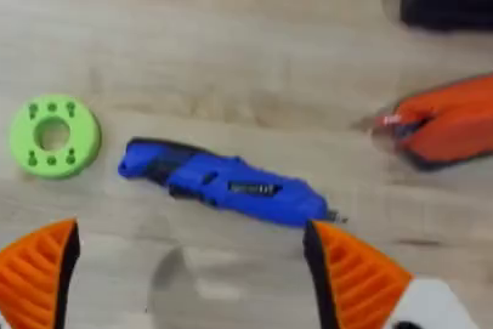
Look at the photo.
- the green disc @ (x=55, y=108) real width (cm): 9
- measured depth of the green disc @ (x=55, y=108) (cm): 46
